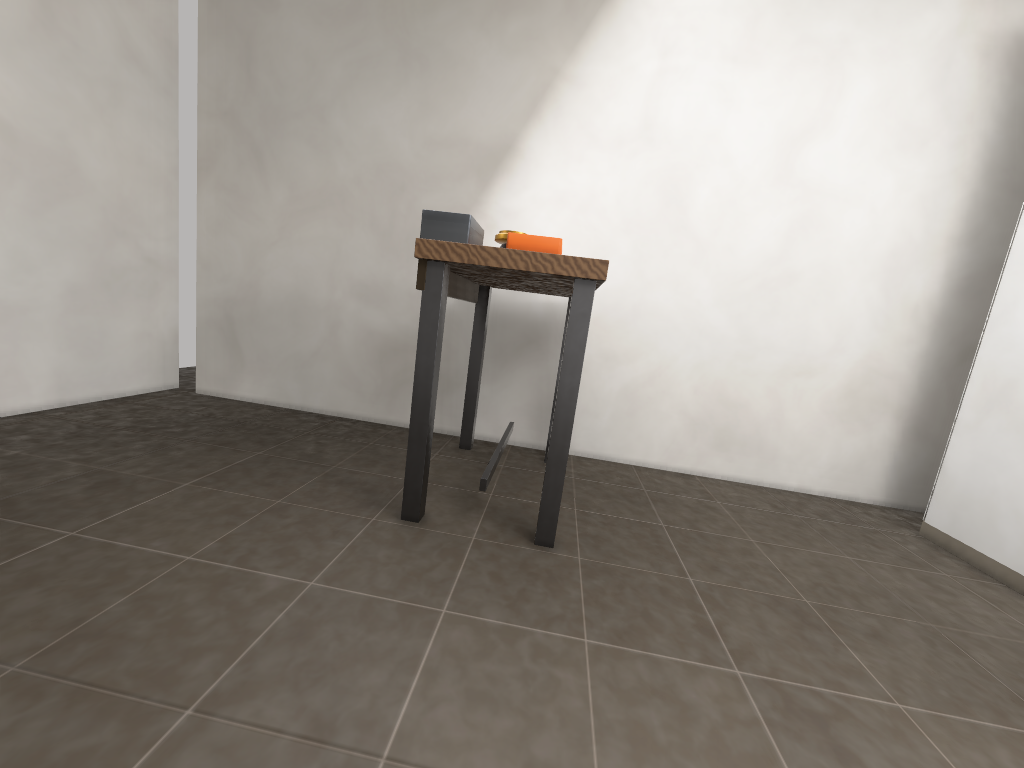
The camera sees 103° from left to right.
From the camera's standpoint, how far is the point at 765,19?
165.1 centimetres

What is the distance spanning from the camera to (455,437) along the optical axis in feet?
6.709

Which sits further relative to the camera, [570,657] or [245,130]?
[245,130]

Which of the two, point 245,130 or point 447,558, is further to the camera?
point 245,130

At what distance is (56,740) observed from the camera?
539 mm

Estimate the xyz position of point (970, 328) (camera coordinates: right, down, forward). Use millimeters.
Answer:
(1952, -236, 1725)

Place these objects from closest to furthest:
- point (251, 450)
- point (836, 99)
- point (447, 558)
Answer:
point (447, 558)
point (251, 450)
point (836, 99)

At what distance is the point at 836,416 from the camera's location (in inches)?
72.40

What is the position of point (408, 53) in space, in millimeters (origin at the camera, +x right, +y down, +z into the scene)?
(-467, -1493, 1829)

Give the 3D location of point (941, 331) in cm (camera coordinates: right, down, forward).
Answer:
(184.4, -22.5, 173.9)

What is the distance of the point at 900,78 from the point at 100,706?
2931 mm

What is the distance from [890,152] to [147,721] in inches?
108.15

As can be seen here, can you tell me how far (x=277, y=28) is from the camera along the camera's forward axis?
1.881m

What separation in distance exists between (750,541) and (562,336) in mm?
1100

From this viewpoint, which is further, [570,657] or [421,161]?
[421,161]

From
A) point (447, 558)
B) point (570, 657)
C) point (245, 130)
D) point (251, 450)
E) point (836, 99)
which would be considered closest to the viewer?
point (570, 657)

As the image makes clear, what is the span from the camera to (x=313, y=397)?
2130 mm

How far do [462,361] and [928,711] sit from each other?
1773 millimetres

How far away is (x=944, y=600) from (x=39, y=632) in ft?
6.896

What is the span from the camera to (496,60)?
179.1cm

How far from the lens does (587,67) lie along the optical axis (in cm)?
175.2

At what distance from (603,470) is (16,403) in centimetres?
239.7

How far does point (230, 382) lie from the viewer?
2174 millimetres
